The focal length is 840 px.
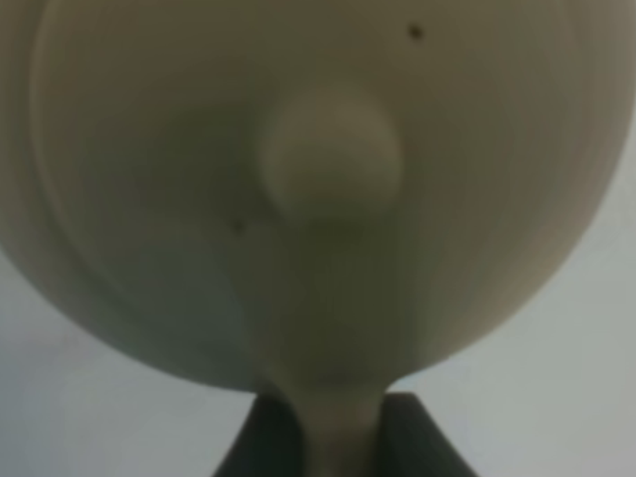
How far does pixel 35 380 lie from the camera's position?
18.9 cm

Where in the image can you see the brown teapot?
(330, 79)

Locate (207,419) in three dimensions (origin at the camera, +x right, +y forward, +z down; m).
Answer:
(-0.027, 0.204, 0.043)

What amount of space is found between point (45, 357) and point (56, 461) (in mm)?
33

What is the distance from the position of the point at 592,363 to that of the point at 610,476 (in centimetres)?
4.5

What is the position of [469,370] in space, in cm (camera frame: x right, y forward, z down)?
(3.8, 21.3, 3.3)

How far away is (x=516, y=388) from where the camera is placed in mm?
219

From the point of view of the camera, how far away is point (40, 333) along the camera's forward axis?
182 millimetres

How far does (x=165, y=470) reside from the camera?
212 mm

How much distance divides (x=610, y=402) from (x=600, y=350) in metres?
0.020

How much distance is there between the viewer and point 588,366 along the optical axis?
21.8cm

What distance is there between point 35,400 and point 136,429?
0.025 metres

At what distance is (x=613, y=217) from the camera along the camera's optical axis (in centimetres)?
19.1

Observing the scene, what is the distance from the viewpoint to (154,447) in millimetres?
207

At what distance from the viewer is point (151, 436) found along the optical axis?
0.204 m
